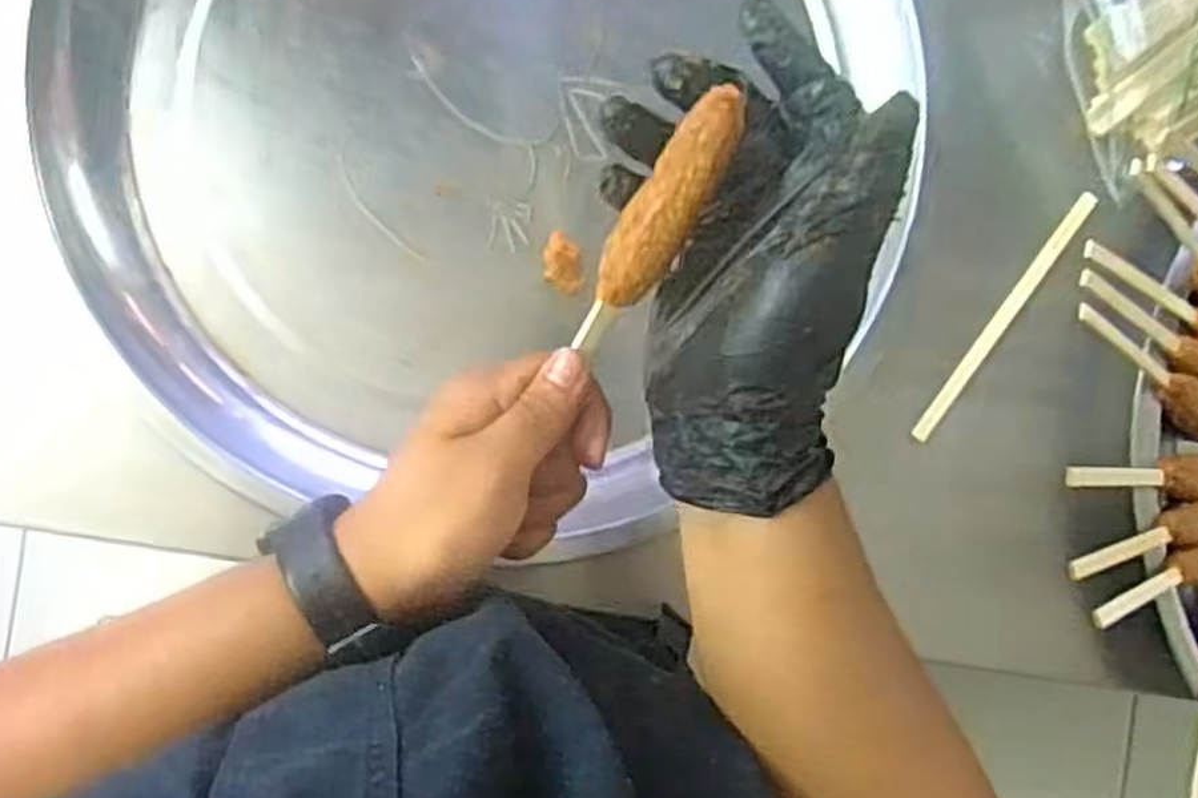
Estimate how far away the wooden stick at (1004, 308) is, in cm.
58.3
